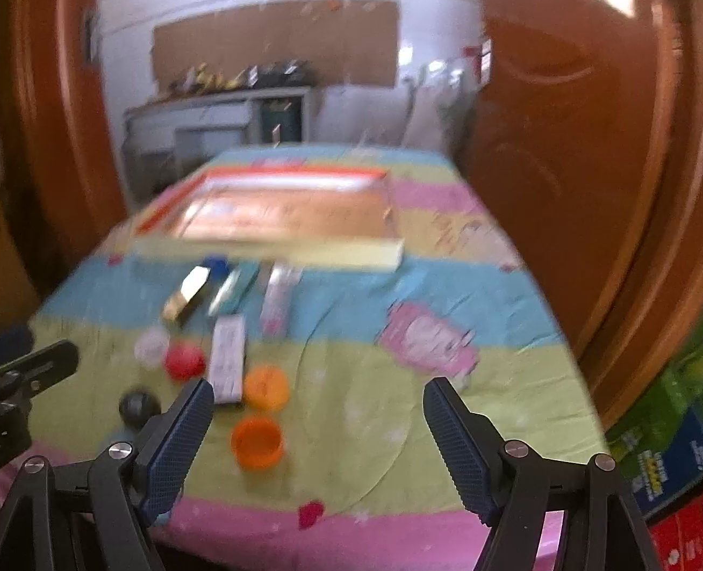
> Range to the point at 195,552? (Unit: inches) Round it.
5 inches.
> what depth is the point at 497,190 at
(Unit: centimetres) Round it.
94 centimetres.
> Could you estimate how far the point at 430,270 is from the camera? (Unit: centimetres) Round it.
33 centimetres.
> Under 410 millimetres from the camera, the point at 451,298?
Yes.
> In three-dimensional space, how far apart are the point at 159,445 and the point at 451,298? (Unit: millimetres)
271 millimetres.
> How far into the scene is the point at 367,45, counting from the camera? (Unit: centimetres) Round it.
177 centimetres.
